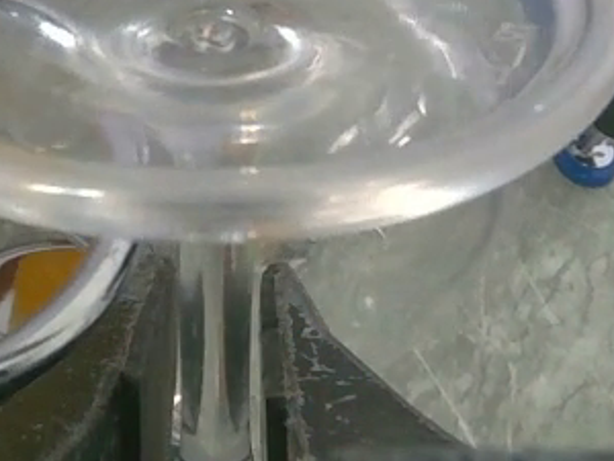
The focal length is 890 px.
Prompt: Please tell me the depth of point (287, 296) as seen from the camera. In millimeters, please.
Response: 125 mm

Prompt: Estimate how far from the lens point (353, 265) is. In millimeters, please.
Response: 449 mm

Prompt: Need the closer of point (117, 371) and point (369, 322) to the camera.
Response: Point (117, 371)

